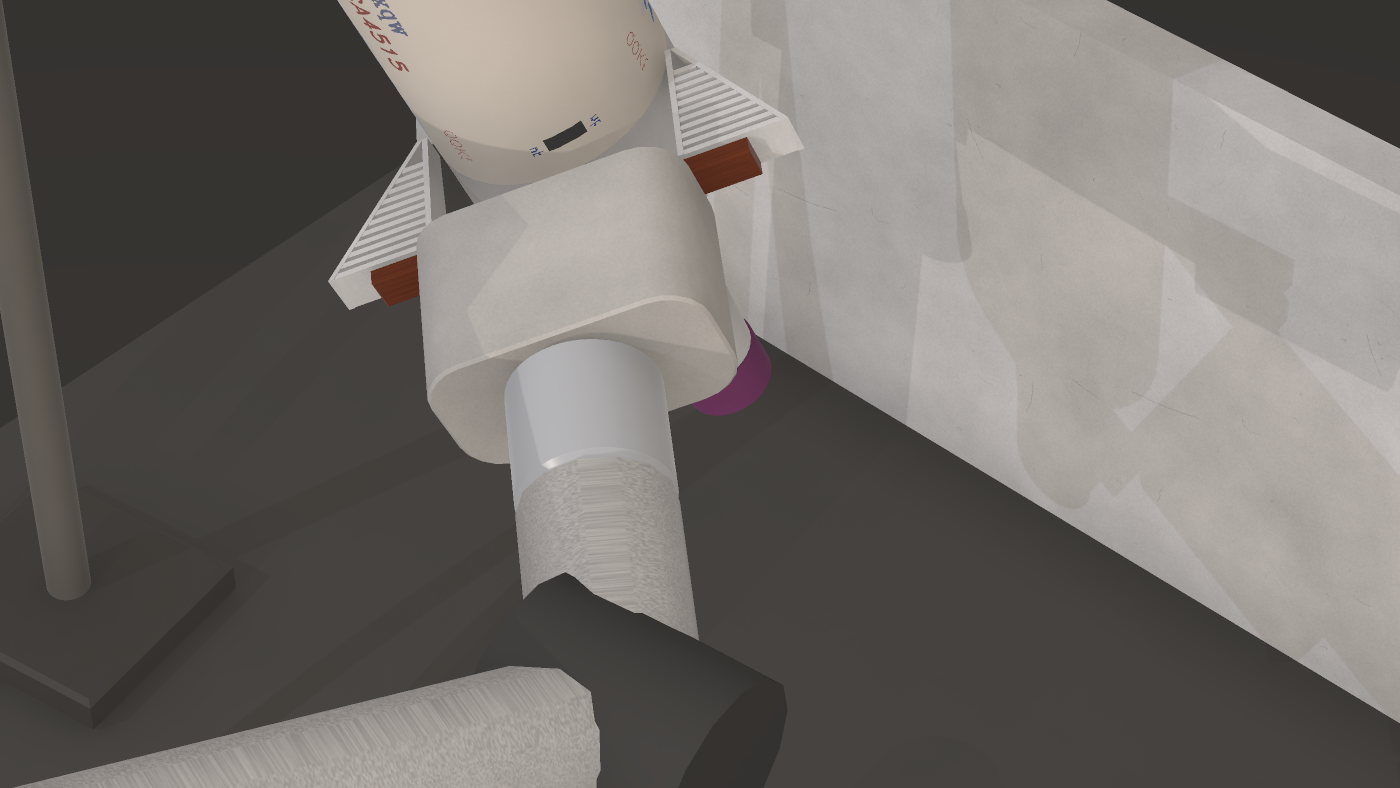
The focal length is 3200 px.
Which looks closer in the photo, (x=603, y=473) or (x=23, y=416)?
(x=603, y=473)

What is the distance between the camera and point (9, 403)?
2183mm

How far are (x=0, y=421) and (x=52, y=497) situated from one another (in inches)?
43.21

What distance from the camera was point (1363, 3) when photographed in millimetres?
2555

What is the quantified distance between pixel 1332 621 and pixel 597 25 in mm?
386

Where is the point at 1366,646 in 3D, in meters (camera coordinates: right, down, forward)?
(0.234, 0.088, 1.122)

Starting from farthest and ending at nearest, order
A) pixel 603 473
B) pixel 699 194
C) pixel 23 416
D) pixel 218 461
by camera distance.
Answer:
pixel 218 461 → pixel 23 416 → pixel 699 194 → pixel 603 473

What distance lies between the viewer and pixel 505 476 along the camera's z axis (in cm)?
120.9

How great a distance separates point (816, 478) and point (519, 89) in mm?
349

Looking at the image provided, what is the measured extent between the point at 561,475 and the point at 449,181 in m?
0.522

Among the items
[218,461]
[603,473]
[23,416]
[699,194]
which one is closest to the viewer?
[603,473]

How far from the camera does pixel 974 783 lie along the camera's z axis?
1106 mm

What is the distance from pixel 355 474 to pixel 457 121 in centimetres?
32.2

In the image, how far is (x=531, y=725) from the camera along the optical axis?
2.509 feet

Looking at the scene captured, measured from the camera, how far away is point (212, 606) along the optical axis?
1.151m

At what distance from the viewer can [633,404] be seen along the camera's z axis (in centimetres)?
84.5

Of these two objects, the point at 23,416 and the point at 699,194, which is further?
the point at 23,416

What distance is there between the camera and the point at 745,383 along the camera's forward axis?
3.423ft

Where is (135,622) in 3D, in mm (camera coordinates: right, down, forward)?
(-199, 81, 1130)

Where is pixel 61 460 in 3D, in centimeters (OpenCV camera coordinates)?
(-21.8, 2.3, 109.2)

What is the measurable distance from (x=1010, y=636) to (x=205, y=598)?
0.289m

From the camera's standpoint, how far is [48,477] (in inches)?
43.09
